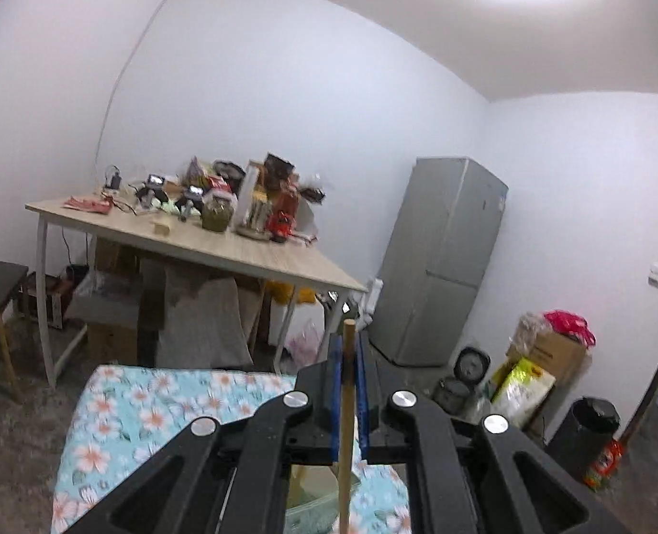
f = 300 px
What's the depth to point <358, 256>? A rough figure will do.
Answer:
2.5m.
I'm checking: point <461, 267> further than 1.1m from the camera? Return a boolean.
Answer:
True
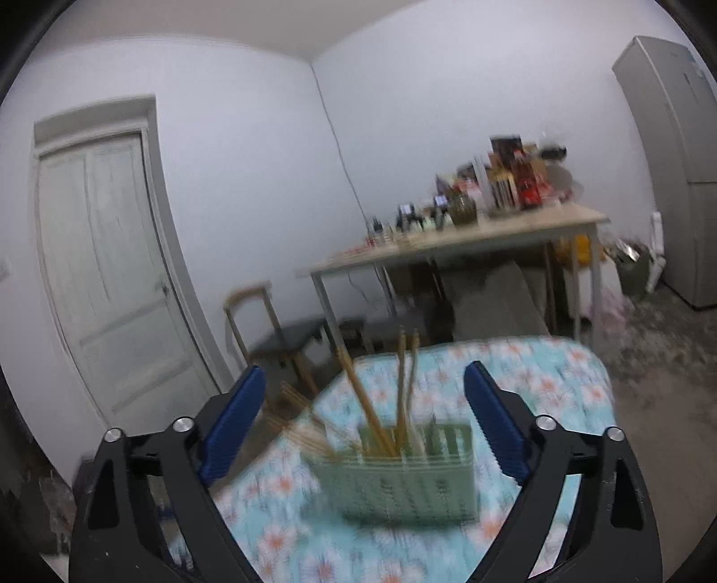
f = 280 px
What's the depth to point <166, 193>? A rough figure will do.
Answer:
1.1m.
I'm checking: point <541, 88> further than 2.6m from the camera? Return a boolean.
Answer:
False
